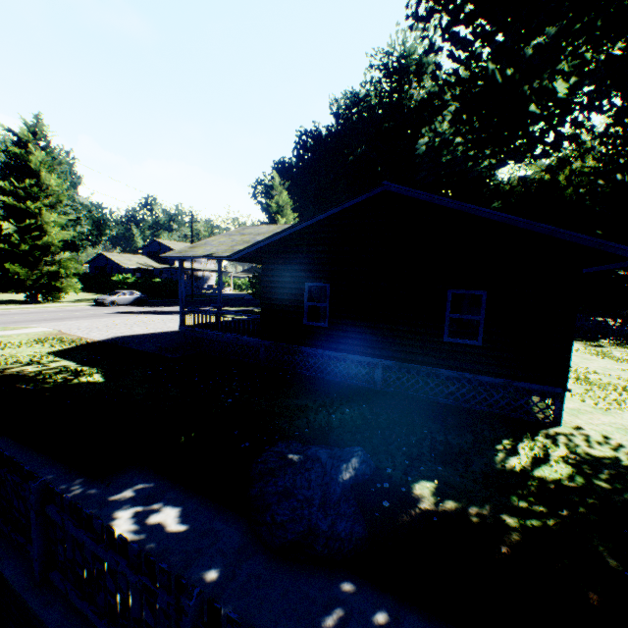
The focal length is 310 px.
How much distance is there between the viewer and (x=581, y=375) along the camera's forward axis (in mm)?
13773

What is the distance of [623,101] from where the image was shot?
10.2 m

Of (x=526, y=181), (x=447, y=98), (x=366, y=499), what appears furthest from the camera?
(x=526, y=181)

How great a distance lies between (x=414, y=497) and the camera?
548 cm

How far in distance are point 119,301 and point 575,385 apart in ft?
120

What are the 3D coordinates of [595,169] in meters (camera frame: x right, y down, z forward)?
(36.90, -19.00, 41.22)

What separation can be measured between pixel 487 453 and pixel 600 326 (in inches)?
1028

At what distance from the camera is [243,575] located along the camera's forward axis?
4953 millimetres

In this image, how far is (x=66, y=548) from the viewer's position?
345 centimetres

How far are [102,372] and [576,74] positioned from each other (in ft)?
61.4

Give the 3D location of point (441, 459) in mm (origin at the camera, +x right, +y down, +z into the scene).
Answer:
(2661, 3051, 6574)

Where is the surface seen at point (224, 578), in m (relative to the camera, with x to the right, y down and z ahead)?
(-1.40, 4.12, 4.89)

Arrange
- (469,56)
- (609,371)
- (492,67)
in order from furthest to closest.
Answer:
(609,371) → (492,67) → (469,56)

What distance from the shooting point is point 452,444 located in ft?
24.0

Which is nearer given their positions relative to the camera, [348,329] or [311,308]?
[348,329]

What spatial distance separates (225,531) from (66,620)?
2.79 m

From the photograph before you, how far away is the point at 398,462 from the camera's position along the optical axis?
6.50 m

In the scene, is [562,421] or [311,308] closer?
[562,421]

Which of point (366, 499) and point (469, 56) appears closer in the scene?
point (366, 499)

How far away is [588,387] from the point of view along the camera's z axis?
1213cm

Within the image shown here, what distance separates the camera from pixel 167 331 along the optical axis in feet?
65.6

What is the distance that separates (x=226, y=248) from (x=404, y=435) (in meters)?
10.8

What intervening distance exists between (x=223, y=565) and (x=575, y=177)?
58.8 m
